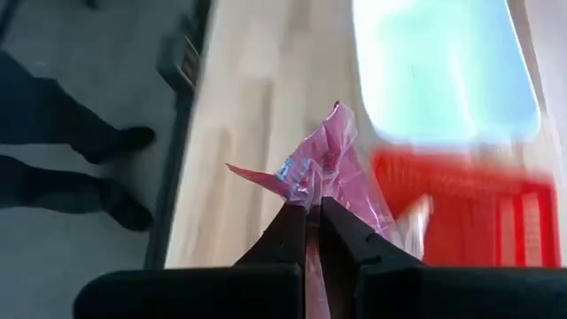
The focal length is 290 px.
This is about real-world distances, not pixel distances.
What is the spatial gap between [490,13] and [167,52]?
0.339 meters

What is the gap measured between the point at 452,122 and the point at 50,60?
5.820ft

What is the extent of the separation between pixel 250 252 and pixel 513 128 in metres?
0.282

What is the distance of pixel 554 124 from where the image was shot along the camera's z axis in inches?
12.34

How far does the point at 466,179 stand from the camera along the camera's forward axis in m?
0.267

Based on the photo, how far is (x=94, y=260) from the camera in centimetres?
105.9

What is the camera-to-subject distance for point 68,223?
3.622 feet

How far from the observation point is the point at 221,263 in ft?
0.948

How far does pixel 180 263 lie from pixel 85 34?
162.1 centimetres

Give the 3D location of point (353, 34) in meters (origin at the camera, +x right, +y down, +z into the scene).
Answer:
(0.081, -0.158, 0.360)

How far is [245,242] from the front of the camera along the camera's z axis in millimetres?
294

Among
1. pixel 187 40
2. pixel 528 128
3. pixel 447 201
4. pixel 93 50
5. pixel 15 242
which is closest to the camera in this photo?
pixel 528 128

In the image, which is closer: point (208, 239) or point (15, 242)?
point (208, 239)

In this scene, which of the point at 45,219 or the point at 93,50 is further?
the point at 93,50

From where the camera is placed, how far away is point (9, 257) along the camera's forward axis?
1.067 meters

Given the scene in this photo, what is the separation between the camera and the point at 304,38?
0.368 metres

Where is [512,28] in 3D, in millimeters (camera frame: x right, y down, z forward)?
(208, -122, 265)
